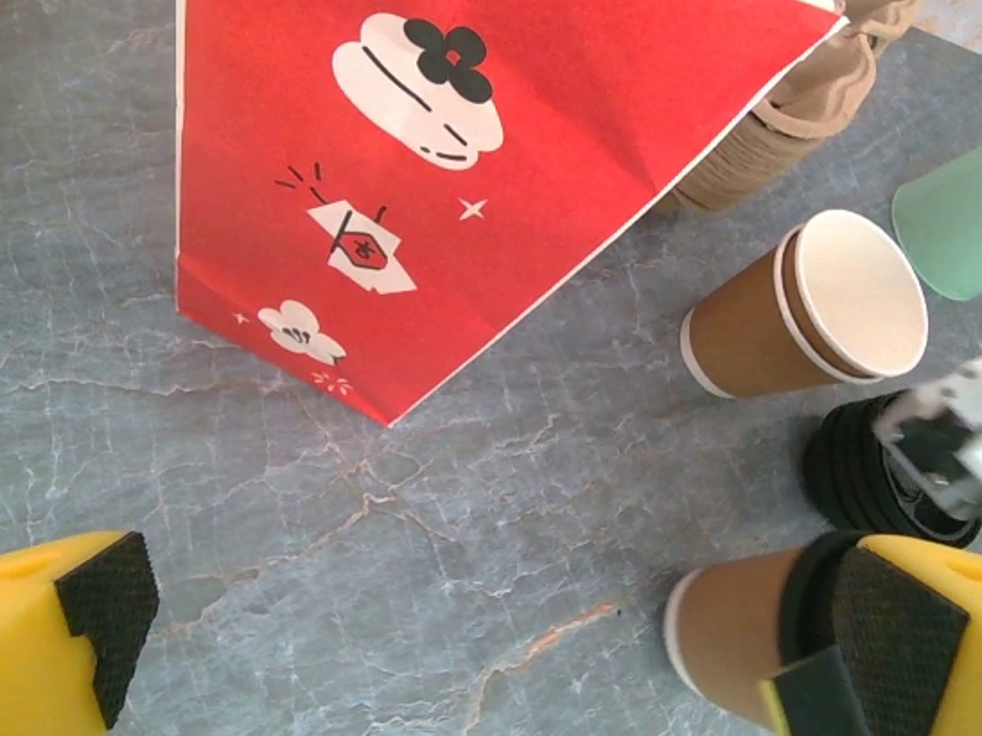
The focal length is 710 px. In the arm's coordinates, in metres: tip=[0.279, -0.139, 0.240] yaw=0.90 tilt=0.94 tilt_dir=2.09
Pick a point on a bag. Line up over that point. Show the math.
Bag: at (446, 79)
Spot straight below the gripper: (248, 590)
Gap right in the image ≈ -0.002 m
Gap up in the image ≈ 0.094 m
Image right, in the arm's axes = (cos(yaw), sin(yaw)) = (cos(0.90), sin(0.90)) = (0.622, 0.783)
Image up, in the arm's axes = (-sin(yaw), cos(yaw)) = (-0.783, 0.622)
Move = gap right * image right + gap up * image up = -0.002 * (0.622, 0.783) + 0.094 * (-0.783, 0.622) = (-0.075, 0.057) m
Goal = tip + move = (0.279, -0.139) + (-0.075, 0.057) = (0.204, -0.082) m
Length of the move = sqrt((-0.075)^2 + 0.057^2) = 0.094 m
Already lined up (within 0.02 m)? 0.094 >= 0.02, so no
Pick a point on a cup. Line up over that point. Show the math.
Cup: at (828, 309)
Spot straight below the gripper: (248, 590)
Gap right in the image ≈ 0.233 m
Gap up in the image ≈ 0.122 m
Image right, in the arm's axes = (cos(yaw), sin(yaw)) = (cos(0.90), sin(0.90)) = (0.622, 0.783)
Image up, in the arm's axes = (-sin(yaw), cos(yaw)) = (-0.783, 0.622)
Move = gap right * image right + gap up * image up = 0.233 * (0.622, 0.783) + 0.122 * (-0.783, 0.622) = (0.049, 0.258) m
Goal = tip + move = (0.279, -0.139) + (0.049, 0.258) = (0.328, 0.119) m
Length of the move = sqrt(0.049^2 + 0.258^2) = 0.263 m
Already lined up (within 0.02 m)? 0.263 >= 0.02, so no
